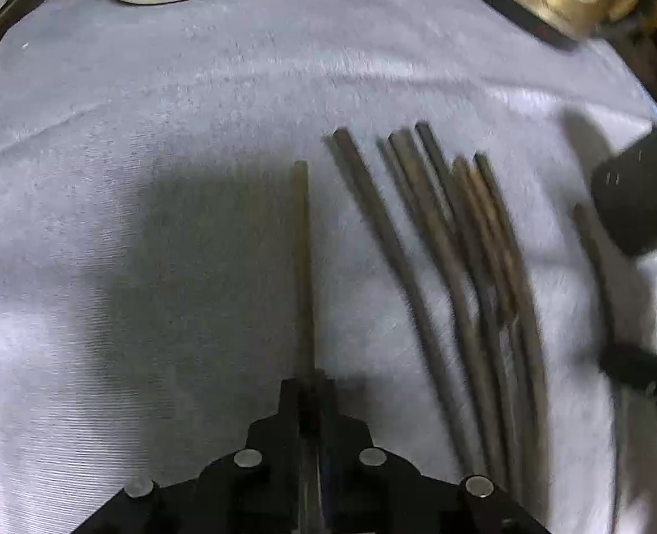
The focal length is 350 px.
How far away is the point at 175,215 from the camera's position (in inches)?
5.31

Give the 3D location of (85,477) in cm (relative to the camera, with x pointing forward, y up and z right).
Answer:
(9.6, -8.4, -9.8)

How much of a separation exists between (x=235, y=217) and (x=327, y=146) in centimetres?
5.5

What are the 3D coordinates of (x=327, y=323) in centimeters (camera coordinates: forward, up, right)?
(13.1, -2.1, 0.0)

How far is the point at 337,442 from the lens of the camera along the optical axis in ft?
0.261

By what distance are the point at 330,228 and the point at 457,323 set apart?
0.066 m

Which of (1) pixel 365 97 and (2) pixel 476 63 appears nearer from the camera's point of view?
(1) pixel 365 97

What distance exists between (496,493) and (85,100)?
0.248 m

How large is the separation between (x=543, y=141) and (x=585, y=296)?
103 millimetres

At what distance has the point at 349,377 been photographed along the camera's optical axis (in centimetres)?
12.6

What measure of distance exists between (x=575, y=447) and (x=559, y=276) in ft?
0.305

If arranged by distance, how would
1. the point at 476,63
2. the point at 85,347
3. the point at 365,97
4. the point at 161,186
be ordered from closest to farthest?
1. the point at 85,347
2. the point at 161,186
3. the point at 365,97
4. the point at 476,63

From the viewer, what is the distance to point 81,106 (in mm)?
146

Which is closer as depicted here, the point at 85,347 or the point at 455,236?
the point at 85,347

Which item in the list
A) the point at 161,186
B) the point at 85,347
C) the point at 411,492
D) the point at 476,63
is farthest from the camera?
the point at 476,63

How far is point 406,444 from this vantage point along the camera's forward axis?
0.400ft

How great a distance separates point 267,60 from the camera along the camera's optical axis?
17.0 cm

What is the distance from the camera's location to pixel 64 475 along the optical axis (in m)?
0.094

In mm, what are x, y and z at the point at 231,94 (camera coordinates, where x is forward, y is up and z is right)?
(159, 90, -48)

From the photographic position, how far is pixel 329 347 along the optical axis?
0.421 ft

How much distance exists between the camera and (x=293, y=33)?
0.182 m

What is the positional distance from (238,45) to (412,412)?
213mm
